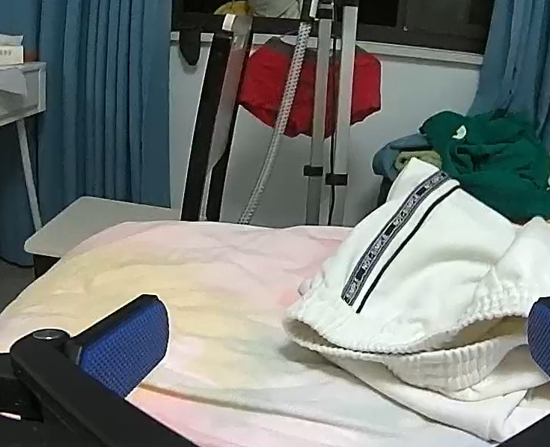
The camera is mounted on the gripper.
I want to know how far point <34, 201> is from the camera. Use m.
Roughly 1.916m

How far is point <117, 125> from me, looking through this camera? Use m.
Roughly 1.920m

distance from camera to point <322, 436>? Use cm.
Roughly 38.9cm

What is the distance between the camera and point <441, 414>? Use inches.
Roughly 16.1in

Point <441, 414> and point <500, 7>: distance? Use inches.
Roughly 63.9in

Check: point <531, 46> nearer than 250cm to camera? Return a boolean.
True

